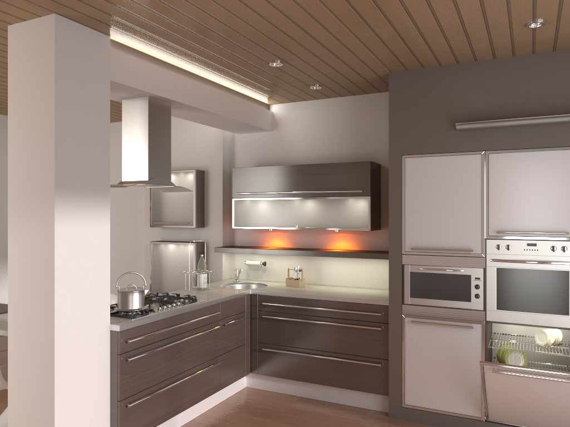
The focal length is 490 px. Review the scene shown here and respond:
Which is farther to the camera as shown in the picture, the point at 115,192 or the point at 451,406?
the point at 115,192

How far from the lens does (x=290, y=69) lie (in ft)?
12.4

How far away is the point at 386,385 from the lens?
3907 mm

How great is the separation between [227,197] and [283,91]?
4.31 ft

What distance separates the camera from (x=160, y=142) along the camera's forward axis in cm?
360

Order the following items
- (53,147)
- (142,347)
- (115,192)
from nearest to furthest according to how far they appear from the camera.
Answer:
(53,147) → (142,347) → (115,192)

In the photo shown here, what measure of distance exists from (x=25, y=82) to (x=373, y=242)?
3.04 m

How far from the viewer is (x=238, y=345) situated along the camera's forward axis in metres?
4.28

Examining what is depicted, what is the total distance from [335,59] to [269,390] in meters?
2.88

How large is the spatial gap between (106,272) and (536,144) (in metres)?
2.98

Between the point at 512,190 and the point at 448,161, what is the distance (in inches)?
19.2

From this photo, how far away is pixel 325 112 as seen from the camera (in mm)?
4737

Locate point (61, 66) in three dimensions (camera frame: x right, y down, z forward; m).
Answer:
(-1.25, -0.82, 2.76)

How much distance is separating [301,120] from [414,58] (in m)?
1.55

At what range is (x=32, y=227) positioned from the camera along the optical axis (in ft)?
9.18

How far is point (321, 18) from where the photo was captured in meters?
2.79

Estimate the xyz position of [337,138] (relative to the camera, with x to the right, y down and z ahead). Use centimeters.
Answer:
(50, -72, 469)

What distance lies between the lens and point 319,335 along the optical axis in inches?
164

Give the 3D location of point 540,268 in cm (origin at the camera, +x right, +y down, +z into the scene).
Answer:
(175, 38, 338)

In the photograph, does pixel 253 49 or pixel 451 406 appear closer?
pixel 253 49

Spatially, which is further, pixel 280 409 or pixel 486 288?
pixel 280 409

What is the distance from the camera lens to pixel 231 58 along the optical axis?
11.5 feet

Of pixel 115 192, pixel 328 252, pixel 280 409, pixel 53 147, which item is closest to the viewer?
pixel 53 147
